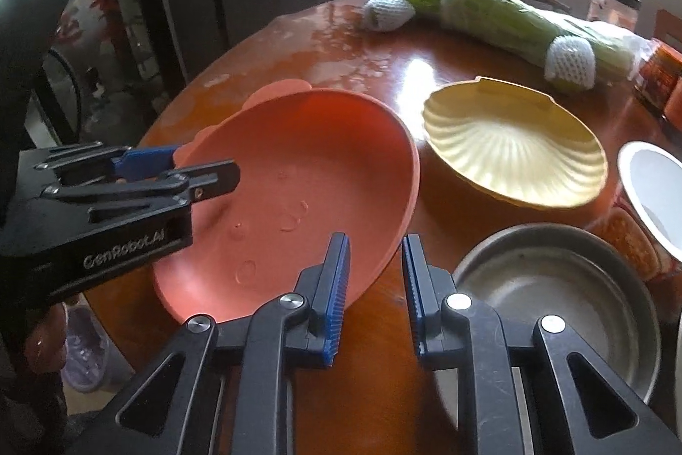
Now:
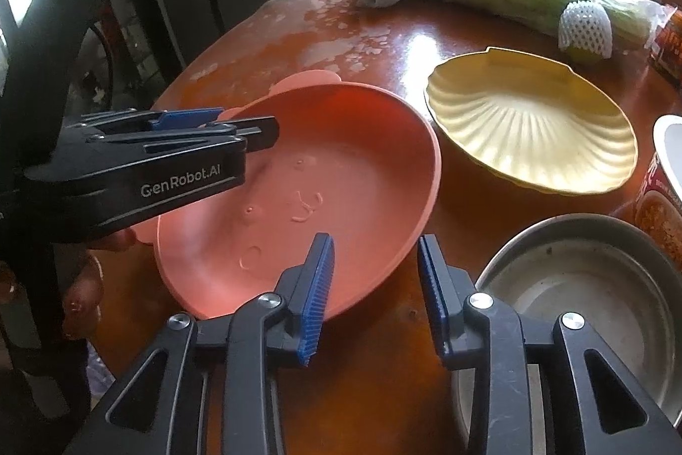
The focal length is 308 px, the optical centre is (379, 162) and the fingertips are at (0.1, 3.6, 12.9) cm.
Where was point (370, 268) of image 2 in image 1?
[361, 269]
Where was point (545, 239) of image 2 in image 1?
[517, 244]
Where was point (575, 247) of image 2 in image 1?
[545, 254]
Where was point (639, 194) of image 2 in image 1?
[607, 209]
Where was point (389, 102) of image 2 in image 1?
[375, 110]
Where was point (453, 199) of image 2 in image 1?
[435, 204]
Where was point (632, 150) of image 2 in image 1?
[601, 172]
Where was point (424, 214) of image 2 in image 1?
[405, 217]
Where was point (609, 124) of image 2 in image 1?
[582, 149]
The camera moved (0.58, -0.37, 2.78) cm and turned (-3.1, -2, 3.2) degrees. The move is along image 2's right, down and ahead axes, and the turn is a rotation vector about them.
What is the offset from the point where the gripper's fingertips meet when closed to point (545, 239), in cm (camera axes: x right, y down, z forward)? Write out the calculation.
Match in image 1: (517, 244)
Lens distortion: large, but it mostly cancels out here
Without the rotation = (517, 244) rotated by (3.1, 2, -3.2) degrees = (532, 219)
Parallax in y = 219 − 239 = -20 px
Pixels from centre = 219 − 162 = 57 px
Depth = (focal length × move down − pixels from centre × move ahead) / parallax = (308 × (-0.37) − 57 × 2.78) / (-20) = (-113.96 − 158.46) / (-20) = -272.42 / (-20) = 13.6 cm
Right of the camera ≈ 8.4 cm
Down from the camera ≈ 3.9 cm
From the fingertips = (right, down, depth) − fingertips = (8.4, 3.9, 13.6) − (0.1, 3.6, 12.9) = (8.3, 0.3, 0.7) cm
Is that point where the fingertips would close? no
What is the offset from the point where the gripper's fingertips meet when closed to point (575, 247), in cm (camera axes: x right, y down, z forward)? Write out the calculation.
Match in image 1: (545, 254)
Lens distortion: too large to triangulate
Estimated depth ≈ 12.8 cm
Right of the camera ≈ 9.9 cm
Down from the camera ≈ 4.3 cm
From the fingertips = (right, down, depth) − fingertips = (9.9, 4.3, 12.8) − (0.1, 3.6, 12.9) = (9.8, 0.7, -0.1) cm
Is that point where the fingertips would close? no
